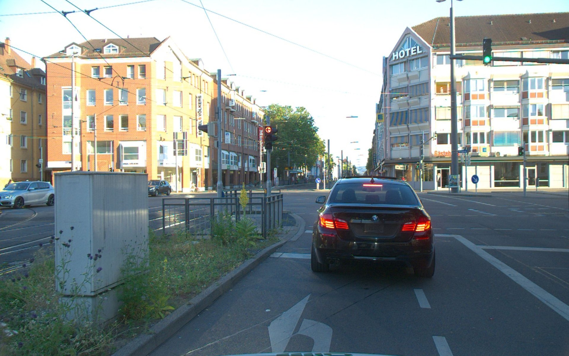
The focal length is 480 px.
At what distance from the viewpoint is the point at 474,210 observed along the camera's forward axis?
21.8 meters

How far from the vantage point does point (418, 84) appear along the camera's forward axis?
195 ft

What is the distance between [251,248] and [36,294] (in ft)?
16.2

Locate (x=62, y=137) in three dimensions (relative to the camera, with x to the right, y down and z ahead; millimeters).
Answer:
(-29453, -4670, 62344)

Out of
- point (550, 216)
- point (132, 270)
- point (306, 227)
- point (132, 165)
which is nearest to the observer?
point (132, 270)

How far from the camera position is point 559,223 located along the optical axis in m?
16.2

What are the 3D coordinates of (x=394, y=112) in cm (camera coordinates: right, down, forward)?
(1381, -784, 6259)

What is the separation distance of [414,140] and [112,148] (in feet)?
128

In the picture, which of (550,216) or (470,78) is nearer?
(550,216)

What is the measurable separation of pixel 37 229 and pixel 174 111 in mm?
50665

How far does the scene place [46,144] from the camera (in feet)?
204

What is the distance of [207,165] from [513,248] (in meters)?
66.0

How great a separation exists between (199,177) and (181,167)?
5.60 metres

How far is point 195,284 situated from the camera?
249 inches

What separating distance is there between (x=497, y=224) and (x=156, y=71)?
55003mm

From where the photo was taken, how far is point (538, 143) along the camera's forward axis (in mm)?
57173

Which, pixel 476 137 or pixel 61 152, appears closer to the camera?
pixel 476 137

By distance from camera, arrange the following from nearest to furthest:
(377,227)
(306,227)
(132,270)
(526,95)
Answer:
(132,270) → (377,227) → (306,227) → (526,95)

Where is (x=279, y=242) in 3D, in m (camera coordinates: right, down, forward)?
(-0.23, 1.43, 10.72)

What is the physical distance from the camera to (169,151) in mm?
63283

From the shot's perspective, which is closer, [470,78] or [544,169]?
[470,78]

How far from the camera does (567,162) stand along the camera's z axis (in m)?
62.8

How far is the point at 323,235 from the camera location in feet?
21.7
